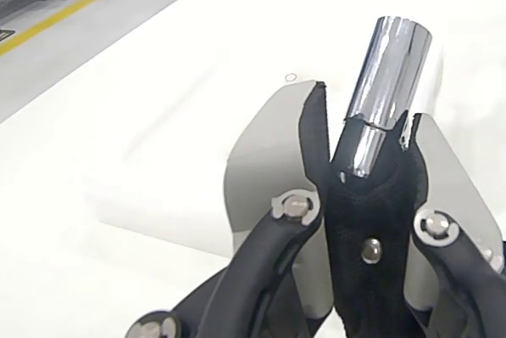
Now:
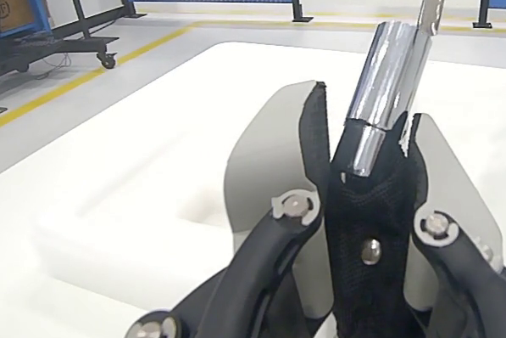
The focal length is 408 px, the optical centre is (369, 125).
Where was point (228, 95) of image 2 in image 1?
[245, 23]
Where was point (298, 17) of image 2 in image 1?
out of view
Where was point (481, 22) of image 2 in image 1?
out of view
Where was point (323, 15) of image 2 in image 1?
out of view
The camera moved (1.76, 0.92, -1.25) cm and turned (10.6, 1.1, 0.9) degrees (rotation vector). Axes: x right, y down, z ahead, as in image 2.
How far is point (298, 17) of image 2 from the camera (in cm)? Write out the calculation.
Match in image 1: out of view, so can't triangulate
Estimated depth: about 323.2 cm
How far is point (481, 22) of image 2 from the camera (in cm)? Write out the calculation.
Match in image 1: out of view, so can't triangulate
Estimated depth: about 297.1 cm
